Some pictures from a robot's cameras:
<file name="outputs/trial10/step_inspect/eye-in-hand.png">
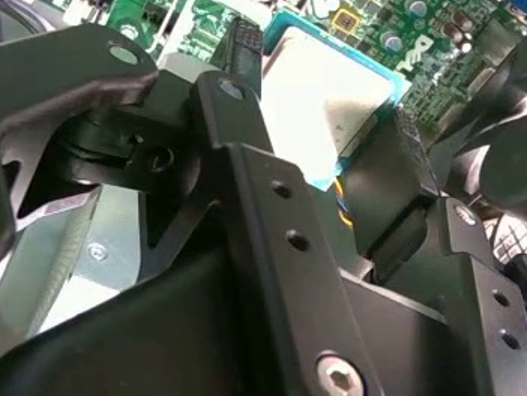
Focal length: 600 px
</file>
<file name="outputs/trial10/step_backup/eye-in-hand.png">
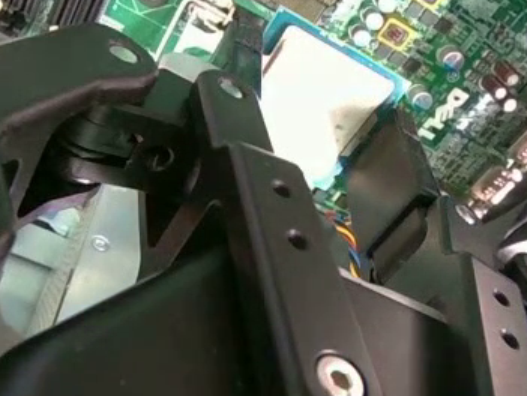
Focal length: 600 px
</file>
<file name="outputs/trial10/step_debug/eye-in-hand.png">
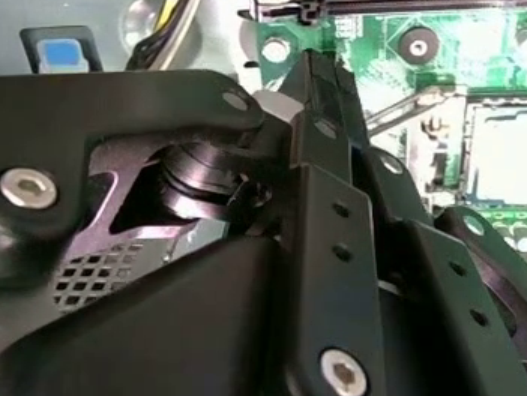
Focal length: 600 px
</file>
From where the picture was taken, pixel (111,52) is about 20.6 cm away.
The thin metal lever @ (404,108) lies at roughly 19.2 cm from the camera.
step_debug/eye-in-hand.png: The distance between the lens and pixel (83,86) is 9.7 cm.
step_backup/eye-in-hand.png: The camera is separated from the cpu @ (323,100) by 15.1 cm.
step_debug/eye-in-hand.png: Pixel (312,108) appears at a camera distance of 13.7 cm.
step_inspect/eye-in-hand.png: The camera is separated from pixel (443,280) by 10.7 cm.
